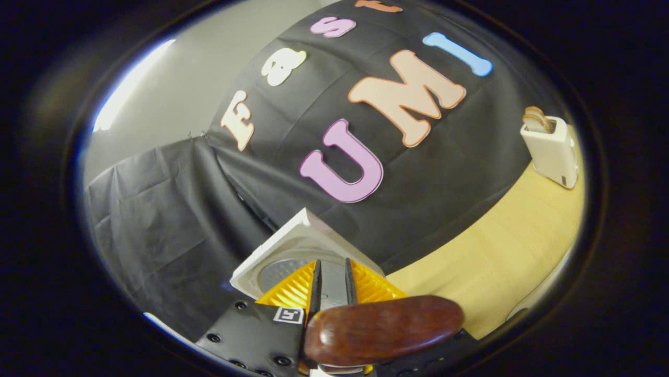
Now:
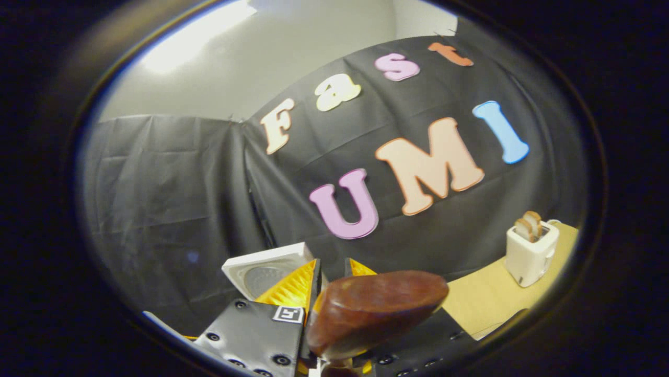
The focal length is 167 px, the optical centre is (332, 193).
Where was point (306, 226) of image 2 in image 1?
[309, 205]
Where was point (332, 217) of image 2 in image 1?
[332, 183]
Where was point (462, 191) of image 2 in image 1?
[453, 108]
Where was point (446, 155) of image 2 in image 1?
[420, 80]
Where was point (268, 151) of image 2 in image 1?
[240, 147]
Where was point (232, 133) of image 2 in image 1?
[198, 148]
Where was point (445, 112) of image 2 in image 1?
[398, 46]
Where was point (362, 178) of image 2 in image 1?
[346, 128]
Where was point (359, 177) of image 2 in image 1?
[342, 128]
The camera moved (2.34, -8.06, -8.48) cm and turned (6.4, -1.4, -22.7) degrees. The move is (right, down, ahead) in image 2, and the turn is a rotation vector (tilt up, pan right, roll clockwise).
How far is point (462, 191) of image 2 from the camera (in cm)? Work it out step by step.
Same point in image 1: (453, 108)
Lens distortion: too large to triangulate
Depth by eye ≈ 47.8 cm
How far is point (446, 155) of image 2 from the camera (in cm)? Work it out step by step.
Same point in image 1: (420, 80)
Lens distortion: too large to triangulate
Depth by eye ≈ 50.2 cm
